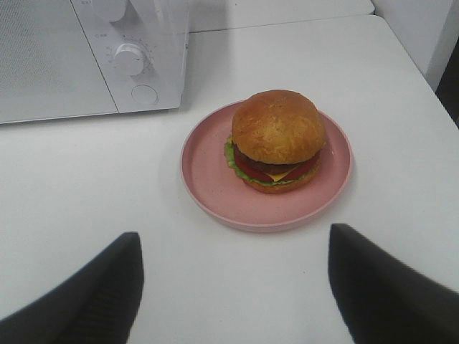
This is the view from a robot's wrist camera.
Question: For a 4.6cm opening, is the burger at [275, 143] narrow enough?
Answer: No

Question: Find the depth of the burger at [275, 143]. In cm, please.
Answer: That's 36.9cm.

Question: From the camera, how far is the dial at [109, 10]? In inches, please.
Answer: 15.8in from the camera.

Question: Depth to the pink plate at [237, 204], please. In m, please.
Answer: About 0.420m.

